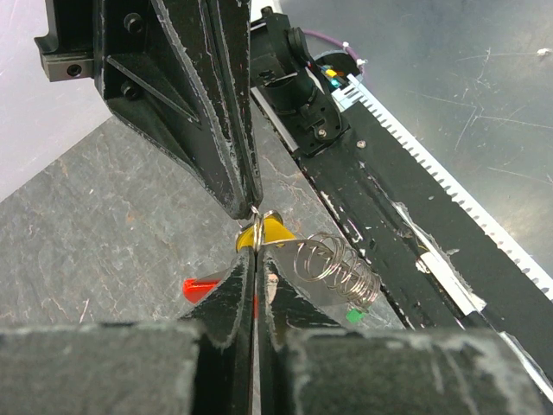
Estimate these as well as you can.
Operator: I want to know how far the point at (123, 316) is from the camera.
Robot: Around 20.0 in.
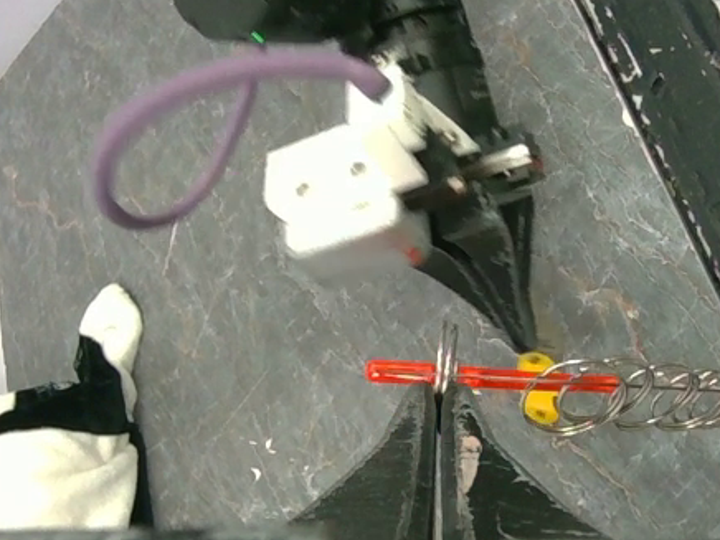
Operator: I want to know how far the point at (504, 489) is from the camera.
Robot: Around 3.4 in.
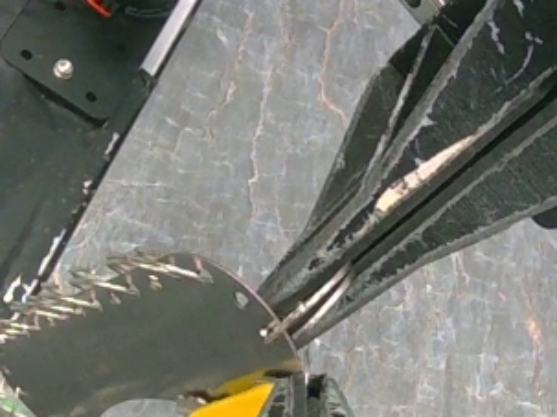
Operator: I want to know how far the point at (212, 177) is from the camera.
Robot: Around 19.6 in.
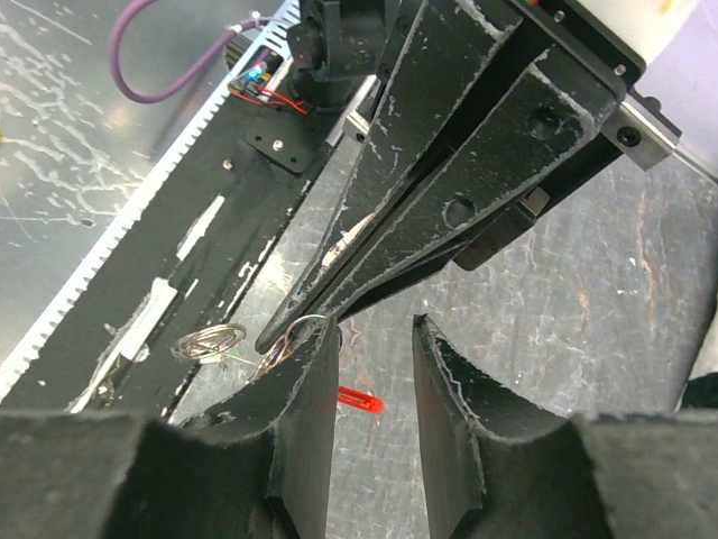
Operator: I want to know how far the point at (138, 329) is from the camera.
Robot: Around 16.8 in.
